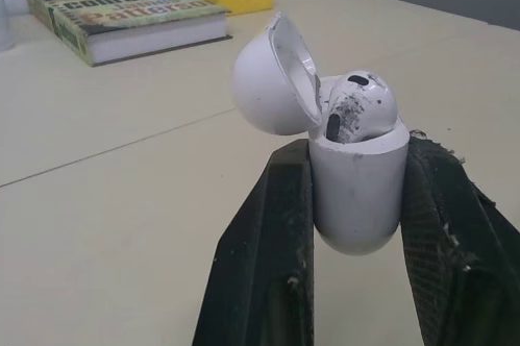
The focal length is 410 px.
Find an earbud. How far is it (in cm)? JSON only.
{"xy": [361, 113], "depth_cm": 7.6}
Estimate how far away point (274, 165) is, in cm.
7.7
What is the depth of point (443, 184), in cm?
7.0
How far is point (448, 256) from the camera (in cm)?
6.1
